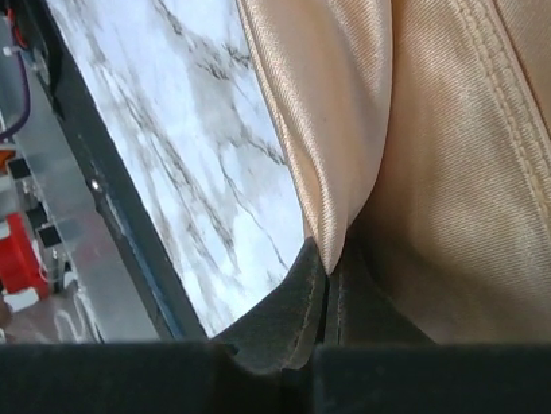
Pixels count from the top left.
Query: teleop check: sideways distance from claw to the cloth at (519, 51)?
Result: Probably 3.5 centimeters to the right.
